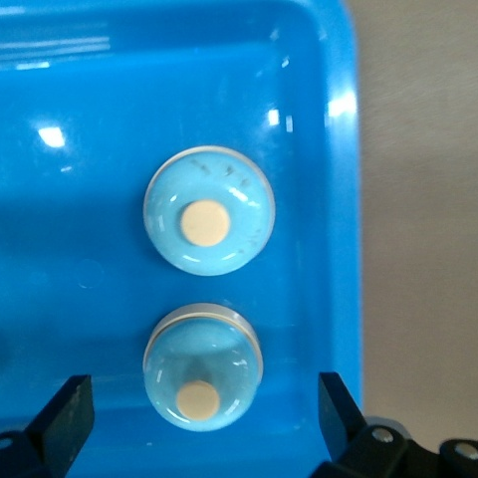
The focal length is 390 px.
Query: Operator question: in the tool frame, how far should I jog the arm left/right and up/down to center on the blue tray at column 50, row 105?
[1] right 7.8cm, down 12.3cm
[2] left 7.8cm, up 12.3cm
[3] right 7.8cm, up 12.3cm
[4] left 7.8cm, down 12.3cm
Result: [2]
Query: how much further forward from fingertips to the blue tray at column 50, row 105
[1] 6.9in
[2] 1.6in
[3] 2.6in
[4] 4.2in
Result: [2]
